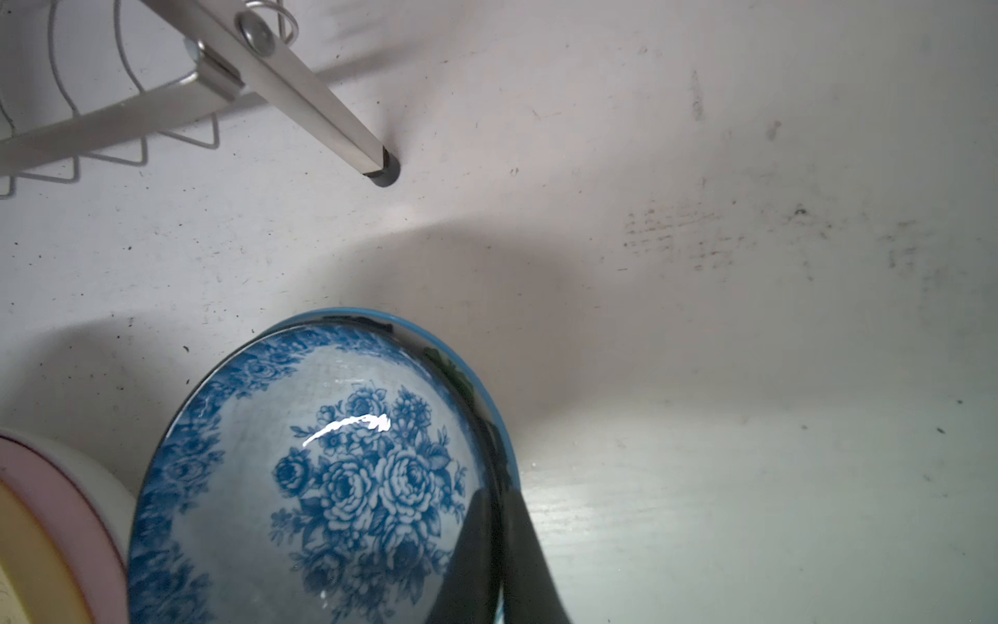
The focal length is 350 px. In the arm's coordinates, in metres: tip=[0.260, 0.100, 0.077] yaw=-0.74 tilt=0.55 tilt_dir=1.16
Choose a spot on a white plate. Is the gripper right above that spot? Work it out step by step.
White plate: at (102, 480)
Where the gripper would land: (521, 432)
Gap right in the image ≈ -0.188 m
Gap up in the image ≈ -0.020 m
Image right, in the arm's axes = (cos(yaw), sin(yaw)) = (cos(-0.74), sin(-0.74)) = (0.738, -0.674)
Image up, in the arm's axes = (-sin(yaw), cos(yaw)) = (0.674, 0.738)
Move = gap right · image right + gap up · image up = -0.188 · (0.738, -0.674) + (-0.020) · (0.674, 0.738) = (-0.152, 0.112) m
Target = tip + move = (0.260, 0.100) + (-0.152, 0.112) = (0.108, 0.212) m
Length of the move = √((-0.152)² + 0.112²) = 0.189 m
Lined up (within 0.02 m)? 0.189 ≥ 0.02, so no
